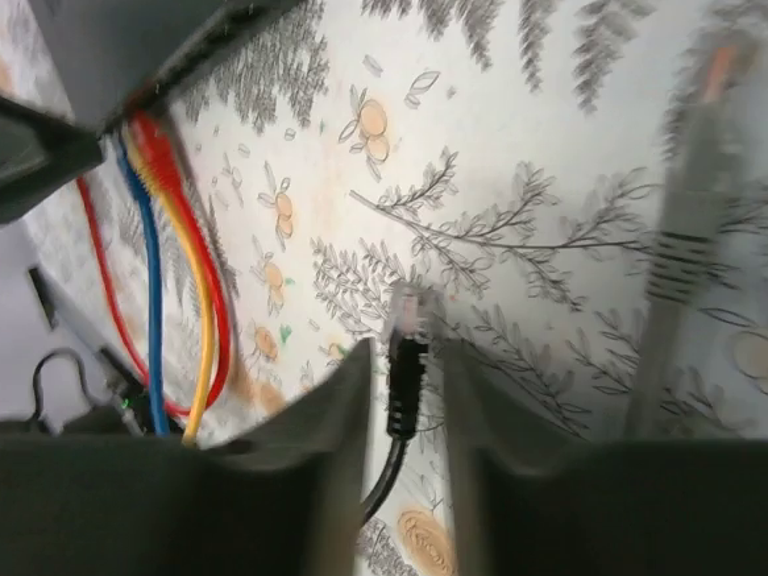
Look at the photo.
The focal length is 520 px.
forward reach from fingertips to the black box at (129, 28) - 4 inches
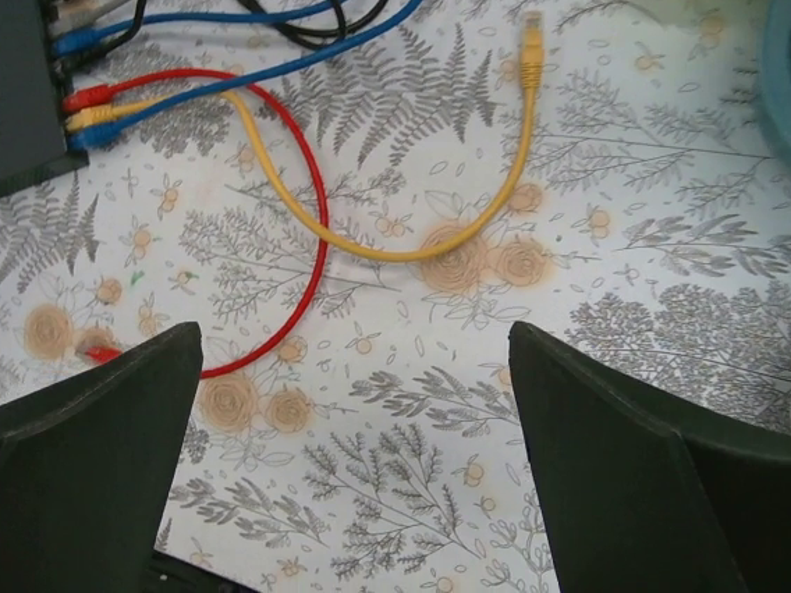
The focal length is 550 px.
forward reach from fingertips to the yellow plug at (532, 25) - 9 inches
